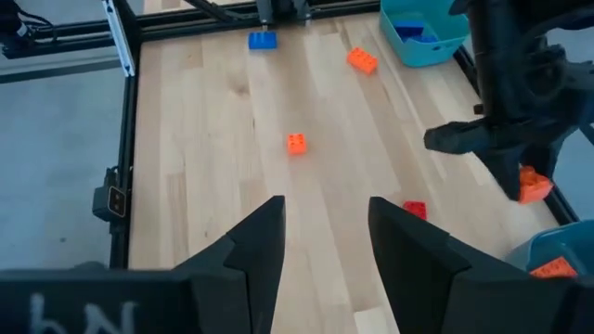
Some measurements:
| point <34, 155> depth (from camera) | 158.2 cm |
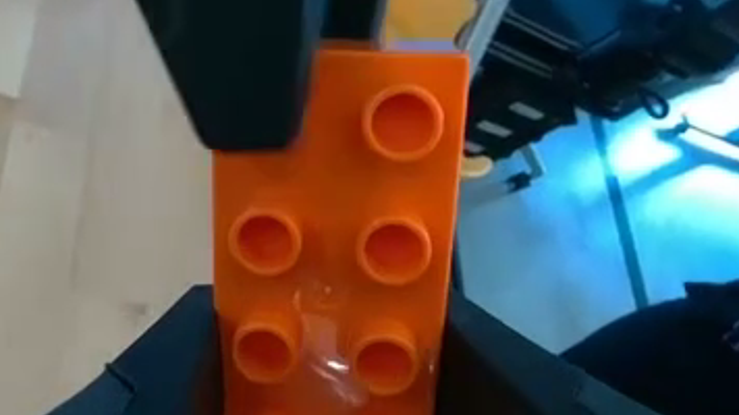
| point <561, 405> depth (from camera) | 7.0 cm |
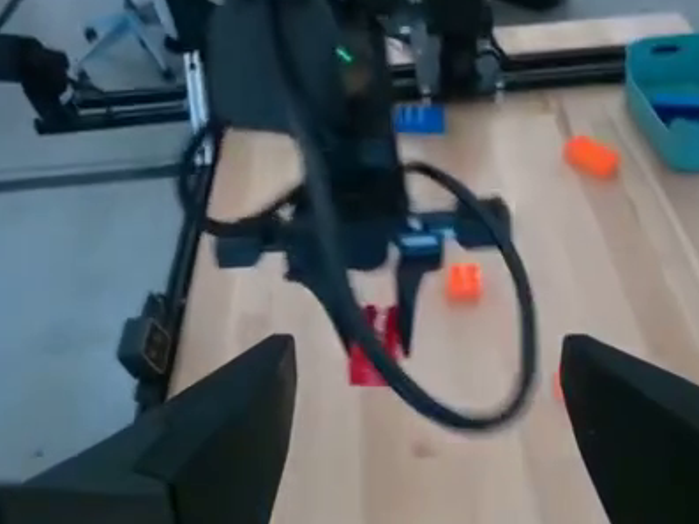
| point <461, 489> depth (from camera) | 47.9 cm |
